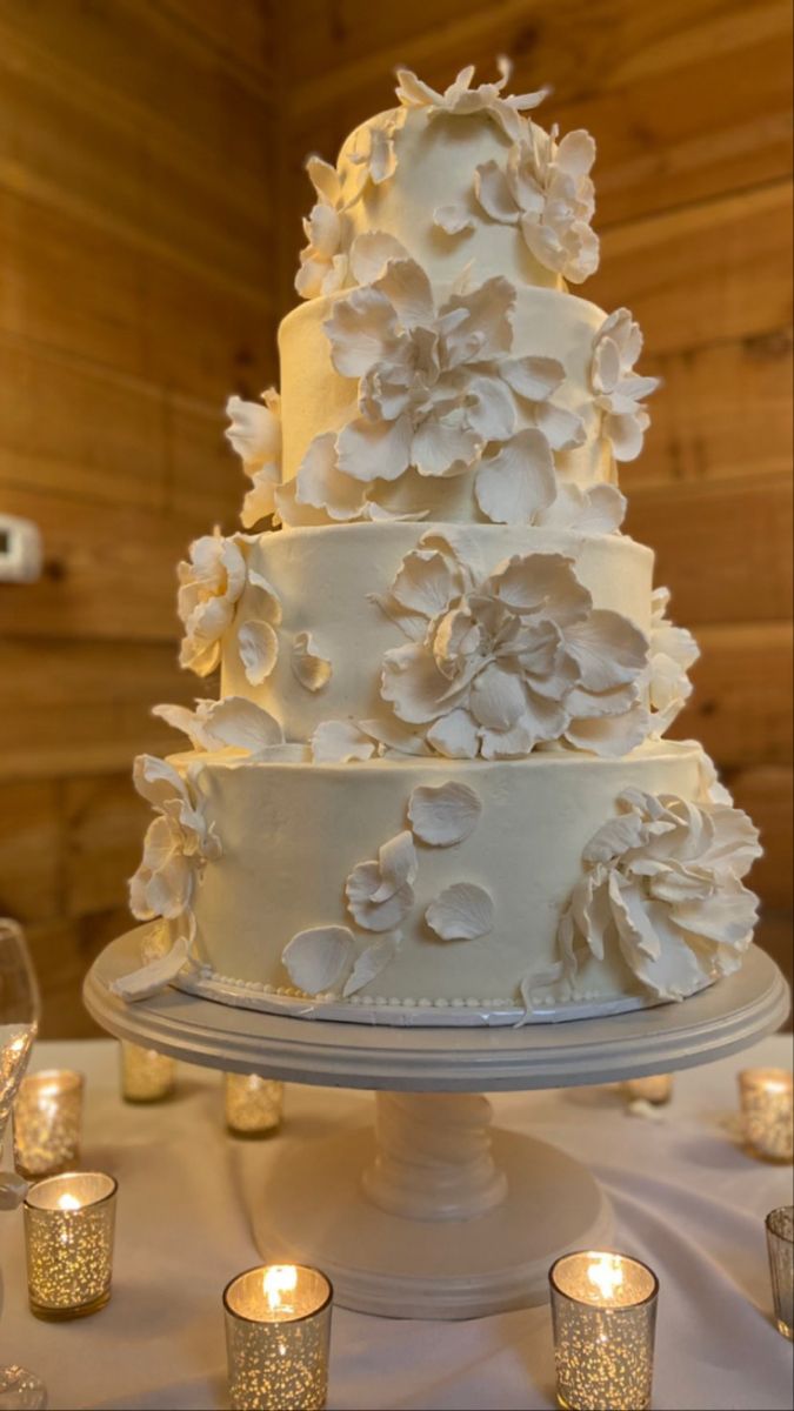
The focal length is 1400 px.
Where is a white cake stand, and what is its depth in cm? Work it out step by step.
Pixel: (435, 1135)
Edge pixels: (113, 1032), (780, 1022)
Span in the image = √((780 - 113)² + (1032 - 1022)²) = 667 px
Actual span ≈ 35.2 cm
Distance = focal length × actual span / span in the image = 1400 × 35.2 / 667 = 73.9 cm
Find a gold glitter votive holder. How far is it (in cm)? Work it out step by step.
Pixel: (69, 1243)
Edge pixels: (62, 1318), (77, 1171)
Span in the image = √((77 - 62)² + (1318 - 1171)²) = 148 px
Actual span ≈ 7.5 cm
Distance = focal length × actual span / span in the image = 1400 × 7.5 / 148 = 70.9 cm
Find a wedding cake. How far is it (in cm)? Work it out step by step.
Pixel: (442, 628)
Edge pixels: (428, 1016), (464, 71)
Span in the image = √((464 - 428)² + (1016 - 71)²) = 946 px
Actual span ≈ 49.5 cm
Distance = focal length × actual span / span in the image = 1400 × 49.5 / 946 = 73.3 cm
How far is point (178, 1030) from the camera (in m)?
0.69
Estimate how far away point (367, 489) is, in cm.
75.6
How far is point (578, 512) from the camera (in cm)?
77.9
